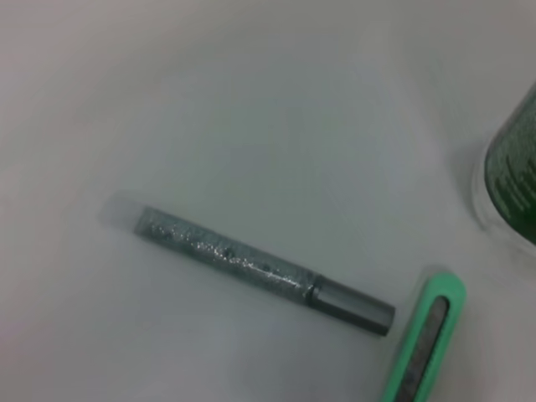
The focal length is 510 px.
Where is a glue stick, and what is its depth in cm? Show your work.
Location: (252, 264)
Opposite edges: (139, 219), (392, 322)
Size in the image = √((392 - 139)² + (322 - 219)²) = 273 px
Actual size ≈ 11.4 cm
Depth = focal length × actual size / size in the image = 510 × 11.4 / 273 = 21.3 cm
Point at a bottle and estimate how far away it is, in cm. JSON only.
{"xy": [515, 176], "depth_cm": 16.6}
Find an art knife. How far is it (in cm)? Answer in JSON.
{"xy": [423, 339], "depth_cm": 20.0}
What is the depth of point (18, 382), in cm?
20.9
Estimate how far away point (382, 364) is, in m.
0.200
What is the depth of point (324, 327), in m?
0.206
